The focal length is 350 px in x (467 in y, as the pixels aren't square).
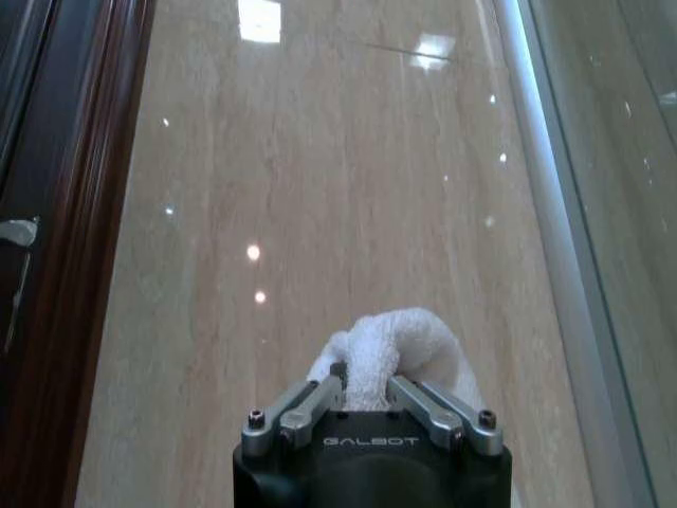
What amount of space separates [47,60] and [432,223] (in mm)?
580

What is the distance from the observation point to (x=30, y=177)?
445 millimetres

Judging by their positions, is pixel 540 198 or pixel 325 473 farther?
pixel 540 198

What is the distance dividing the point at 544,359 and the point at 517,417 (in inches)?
2.53

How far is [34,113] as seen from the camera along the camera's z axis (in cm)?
47.4

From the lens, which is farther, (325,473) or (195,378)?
(195,378)

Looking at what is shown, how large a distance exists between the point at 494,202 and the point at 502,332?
131 millimetres

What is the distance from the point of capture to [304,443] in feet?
0.421

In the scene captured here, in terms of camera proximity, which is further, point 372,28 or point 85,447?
point 372,28

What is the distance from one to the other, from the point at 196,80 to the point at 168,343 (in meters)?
0.253

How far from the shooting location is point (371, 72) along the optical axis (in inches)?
19.04

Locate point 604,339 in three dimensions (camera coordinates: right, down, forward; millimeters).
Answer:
(285, 65, 368)

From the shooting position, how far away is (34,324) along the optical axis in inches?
11.87

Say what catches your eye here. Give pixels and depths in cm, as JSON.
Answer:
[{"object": "towel", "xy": [382, 350], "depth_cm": 18.0}]

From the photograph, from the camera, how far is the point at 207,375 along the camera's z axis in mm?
337

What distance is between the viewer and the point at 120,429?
31.1cm

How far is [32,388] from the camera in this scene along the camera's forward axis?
0.285 m

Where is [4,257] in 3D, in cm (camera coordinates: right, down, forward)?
(-36.7, -0.1, 37.1)
